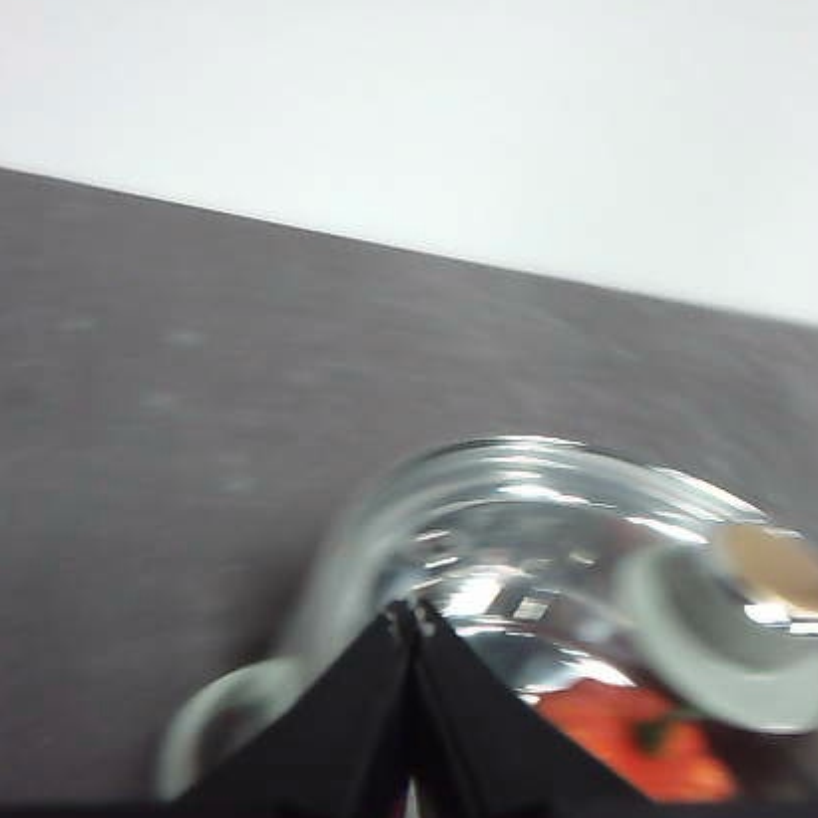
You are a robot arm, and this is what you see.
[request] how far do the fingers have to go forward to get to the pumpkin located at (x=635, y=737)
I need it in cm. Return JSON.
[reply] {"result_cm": 14.2}
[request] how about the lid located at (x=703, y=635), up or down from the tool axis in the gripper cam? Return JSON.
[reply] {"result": "down"}
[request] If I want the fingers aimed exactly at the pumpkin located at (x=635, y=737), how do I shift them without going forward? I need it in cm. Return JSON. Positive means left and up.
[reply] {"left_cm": -7.8, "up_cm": -13.1}
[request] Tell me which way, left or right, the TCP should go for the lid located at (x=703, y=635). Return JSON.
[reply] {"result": "right"}
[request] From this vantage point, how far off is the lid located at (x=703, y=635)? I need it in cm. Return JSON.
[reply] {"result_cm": 25.3}
